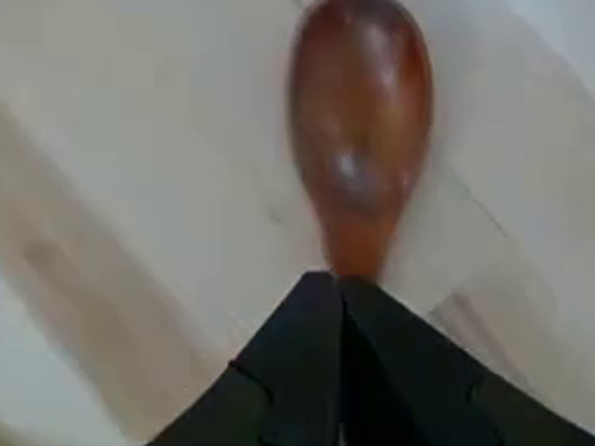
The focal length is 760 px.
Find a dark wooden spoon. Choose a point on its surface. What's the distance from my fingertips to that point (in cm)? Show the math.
Where the fingertips would meet: pixel (339, 303), depth ≈ 10.9 cm
Dark wooden spoon: pixel (361, 103), depth ≈ 19.8 cm
Ahead = object depth - fingertip depth = 19.8 - 10.9 = 8.9 cm
Right of the fingertips ≈ 1.4 cm
Down from the fingertips ≈ -3.7 cm
Straight-line distance = √(ahead² + right² + down²) = √(8.9² + 1.4² + (-3.7)²) = 9.7 cm
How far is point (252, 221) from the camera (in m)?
0.235
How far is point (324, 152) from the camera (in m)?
0.203
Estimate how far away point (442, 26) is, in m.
0.222
